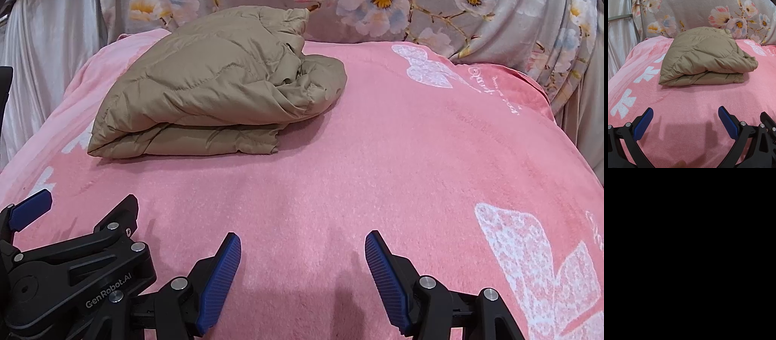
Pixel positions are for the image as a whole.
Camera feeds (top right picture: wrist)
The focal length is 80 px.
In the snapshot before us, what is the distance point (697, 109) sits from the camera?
15.1 centimetres

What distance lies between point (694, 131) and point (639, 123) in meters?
0.090

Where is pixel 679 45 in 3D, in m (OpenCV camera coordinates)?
(-0.032, -0.104, 0.199)

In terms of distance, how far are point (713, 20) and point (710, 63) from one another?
1.772ft

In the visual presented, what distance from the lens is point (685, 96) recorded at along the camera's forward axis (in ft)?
0.592

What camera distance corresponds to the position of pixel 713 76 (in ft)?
0.590

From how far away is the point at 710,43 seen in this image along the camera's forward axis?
174 mm

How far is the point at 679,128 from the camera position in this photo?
0.406 feet

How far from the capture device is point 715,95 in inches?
6.77

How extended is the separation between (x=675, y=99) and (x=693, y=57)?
0.101 metres

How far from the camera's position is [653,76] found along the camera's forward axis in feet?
0.856

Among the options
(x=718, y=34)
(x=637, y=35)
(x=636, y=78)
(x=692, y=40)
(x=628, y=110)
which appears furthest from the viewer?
(x=637, y=35)

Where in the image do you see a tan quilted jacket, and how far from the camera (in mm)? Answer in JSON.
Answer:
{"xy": [702, 57], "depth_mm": 156}

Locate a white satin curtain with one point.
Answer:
[611,42]

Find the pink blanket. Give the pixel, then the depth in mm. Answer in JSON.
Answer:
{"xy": [685, 101], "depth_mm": 171}

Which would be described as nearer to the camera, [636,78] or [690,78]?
[690,78]

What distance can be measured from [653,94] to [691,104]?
4.27 inches

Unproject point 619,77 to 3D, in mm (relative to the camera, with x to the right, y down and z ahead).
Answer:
(-405, -38, 308)

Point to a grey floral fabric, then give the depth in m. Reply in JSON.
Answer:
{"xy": [698, 17], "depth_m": 0.441}

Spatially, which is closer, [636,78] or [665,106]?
[665,106]

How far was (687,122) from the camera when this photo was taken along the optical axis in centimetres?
13.2
